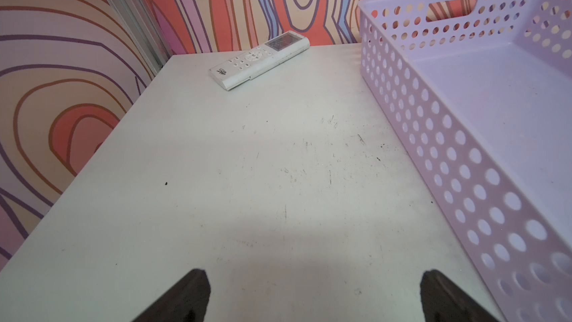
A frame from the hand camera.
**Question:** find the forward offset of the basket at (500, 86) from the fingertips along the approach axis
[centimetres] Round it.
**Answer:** 22

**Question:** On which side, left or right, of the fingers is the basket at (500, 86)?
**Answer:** right

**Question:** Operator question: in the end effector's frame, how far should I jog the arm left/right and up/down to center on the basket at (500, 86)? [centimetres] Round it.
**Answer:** right 23 and up 3

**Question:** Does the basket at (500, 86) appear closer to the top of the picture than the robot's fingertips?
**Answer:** yes

